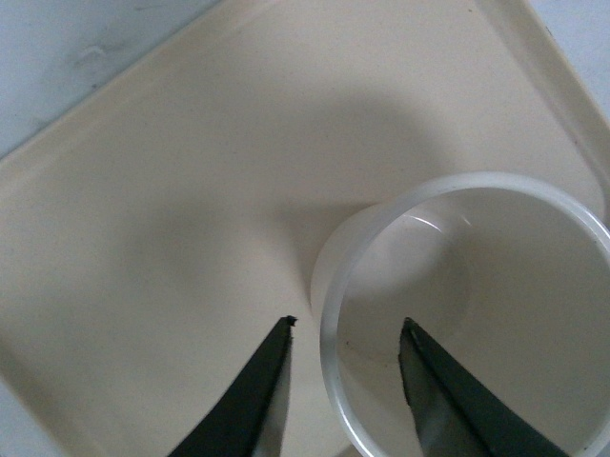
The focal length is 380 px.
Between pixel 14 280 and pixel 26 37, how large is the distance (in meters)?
0.112

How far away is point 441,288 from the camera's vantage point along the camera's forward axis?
0.601 ft

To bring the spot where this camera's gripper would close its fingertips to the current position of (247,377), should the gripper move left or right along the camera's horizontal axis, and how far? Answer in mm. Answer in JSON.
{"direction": "left", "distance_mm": 20}

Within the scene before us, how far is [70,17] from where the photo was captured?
0.176 metres

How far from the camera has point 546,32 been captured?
0.180 m

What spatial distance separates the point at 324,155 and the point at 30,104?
5.41 inches

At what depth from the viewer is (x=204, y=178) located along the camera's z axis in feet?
0.588

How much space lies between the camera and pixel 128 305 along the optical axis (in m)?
0.178

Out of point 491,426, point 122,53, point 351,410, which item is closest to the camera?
point 491,426

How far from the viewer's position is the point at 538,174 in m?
0.189

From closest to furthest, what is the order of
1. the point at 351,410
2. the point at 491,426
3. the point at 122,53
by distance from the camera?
the point at 491,426, the point at 351,410, the point at 122,53

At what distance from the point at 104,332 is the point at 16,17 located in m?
0.151

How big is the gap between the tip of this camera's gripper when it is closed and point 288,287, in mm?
83

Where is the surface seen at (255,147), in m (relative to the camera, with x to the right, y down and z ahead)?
(-0.023, -0.041, 0.181)

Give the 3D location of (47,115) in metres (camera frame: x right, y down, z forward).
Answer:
(-0.115, -0.053, 0.169)

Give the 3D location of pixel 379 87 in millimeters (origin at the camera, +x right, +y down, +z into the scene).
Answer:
(37, -72, 185)

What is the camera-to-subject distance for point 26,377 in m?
0.173

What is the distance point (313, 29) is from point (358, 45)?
2.3 cm

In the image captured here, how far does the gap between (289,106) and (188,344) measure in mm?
123

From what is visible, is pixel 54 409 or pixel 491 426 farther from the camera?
pixel 54 409

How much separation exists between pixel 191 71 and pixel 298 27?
5.6 cm

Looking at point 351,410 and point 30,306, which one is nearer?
point 351,410

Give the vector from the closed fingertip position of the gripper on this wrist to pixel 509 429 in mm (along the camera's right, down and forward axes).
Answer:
(26, 12, -38)

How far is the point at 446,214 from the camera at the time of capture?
179mm

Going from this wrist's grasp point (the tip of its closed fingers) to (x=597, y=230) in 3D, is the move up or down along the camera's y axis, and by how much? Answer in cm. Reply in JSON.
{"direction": "up", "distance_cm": 2.2}

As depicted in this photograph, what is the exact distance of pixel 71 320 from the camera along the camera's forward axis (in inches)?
6.93

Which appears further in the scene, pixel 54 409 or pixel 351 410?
pixel 54 409
